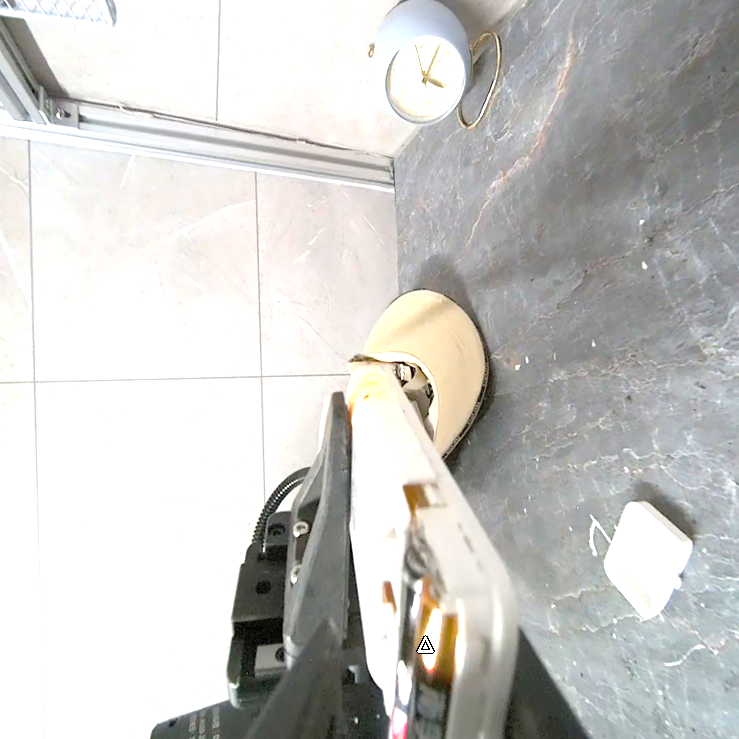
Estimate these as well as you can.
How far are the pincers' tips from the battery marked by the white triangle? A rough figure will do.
0.03 m
